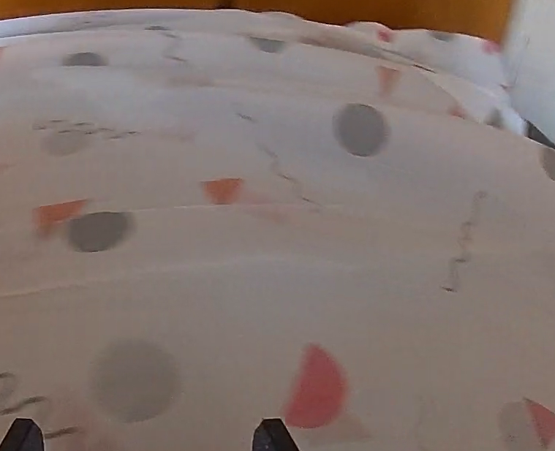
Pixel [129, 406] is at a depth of 13.4cm.
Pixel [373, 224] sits 23.6cm from the camera.
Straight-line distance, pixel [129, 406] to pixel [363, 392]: 8.6cm.
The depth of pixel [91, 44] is 28.9cm.
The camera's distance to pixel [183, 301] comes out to 17.2cm.
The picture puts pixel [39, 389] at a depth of 12.9cm.
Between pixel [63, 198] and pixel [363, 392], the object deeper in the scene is pixel [63, 198].
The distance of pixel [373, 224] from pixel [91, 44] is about 22.7cm.
